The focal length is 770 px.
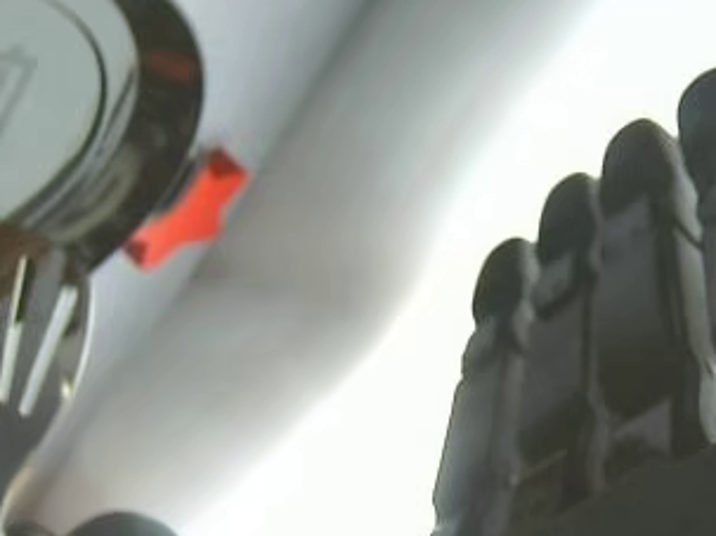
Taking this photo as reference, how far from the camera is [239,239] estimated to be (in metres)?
0.430

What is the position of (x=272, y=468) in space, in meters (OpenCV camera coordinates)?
(-0.048, 0.114, 0.446)

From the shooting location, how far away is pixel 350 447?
426 mm

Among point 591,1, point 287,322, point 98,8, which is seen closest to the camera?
point 98,8

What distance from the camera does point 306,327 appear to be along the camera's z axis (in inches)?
16.75

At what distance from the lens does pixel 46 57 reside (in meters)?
0.260

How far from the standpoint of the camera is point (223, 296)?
441mm

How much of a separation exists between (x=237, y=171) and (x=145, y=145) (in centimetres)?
6.4

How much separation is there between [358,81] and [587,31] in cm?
10.7

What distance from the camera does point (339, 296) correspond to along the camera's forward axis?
41.5cm

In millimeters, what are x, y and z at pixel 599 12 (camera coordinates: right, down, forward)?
(102, -108, 337)

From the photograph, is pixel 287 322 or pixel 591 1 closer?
pixel 591 1

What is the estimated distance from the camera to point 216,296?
0.443 m

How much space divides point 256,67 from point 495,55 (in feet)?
0.334

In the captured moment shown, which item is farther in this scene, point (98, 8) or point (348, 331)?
point (348, 331)

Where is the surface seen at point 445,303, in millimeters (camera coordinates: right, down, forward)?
(43, 17, 392)

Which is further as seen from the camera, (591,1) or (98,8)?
(591,1)

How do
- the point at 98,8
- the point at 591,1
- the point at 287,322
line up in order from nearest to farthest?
the point at 98,8, the point at 591,1, the point at 287,322

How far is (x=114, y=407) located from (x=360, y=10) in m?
0.264

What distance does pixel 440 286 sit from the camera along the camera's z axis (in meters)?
0.392

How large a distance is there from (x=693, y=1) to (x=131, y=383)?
35.2cm

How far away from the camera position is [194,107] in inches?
11.49

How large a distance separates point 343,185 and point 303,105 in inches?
1.59
